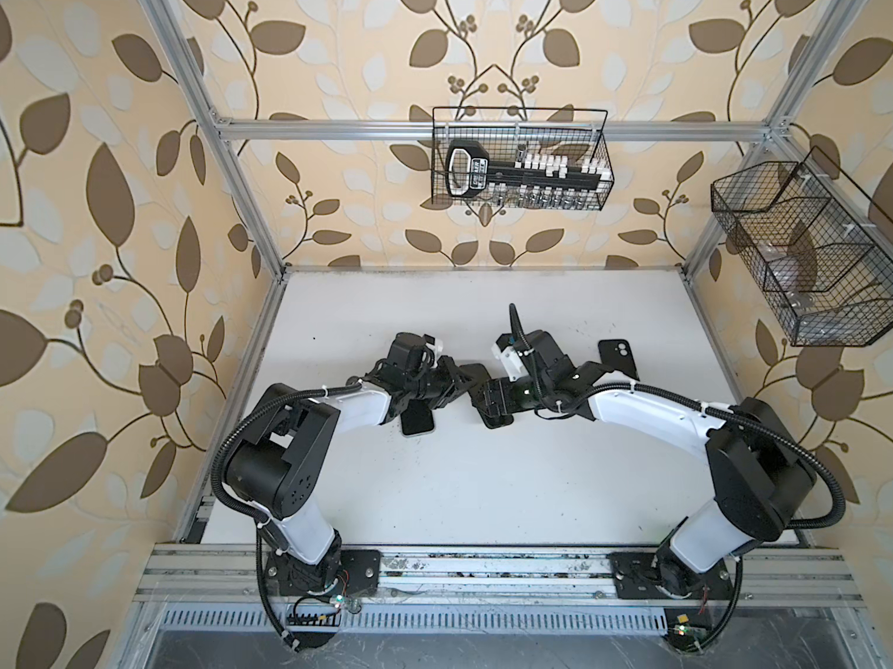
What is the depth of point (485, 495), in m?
0.838
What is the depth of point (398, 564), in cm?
76.7
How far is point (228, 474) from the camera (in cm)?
48.1
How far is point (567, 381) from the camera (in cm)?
66.2
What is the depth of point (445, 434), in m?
0.921
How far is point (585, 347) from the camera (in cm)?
106.6
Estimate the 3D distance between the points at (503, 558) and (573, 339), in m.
0.527
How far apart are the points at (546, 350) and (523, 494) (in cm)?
33.1
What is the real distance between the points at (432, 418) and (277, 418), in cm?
44.6
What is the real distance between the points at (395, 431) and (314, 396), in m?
0.413
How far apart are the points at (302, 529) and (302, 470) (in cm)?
15.4
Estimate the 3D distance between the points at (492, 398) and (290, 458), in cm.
39.5
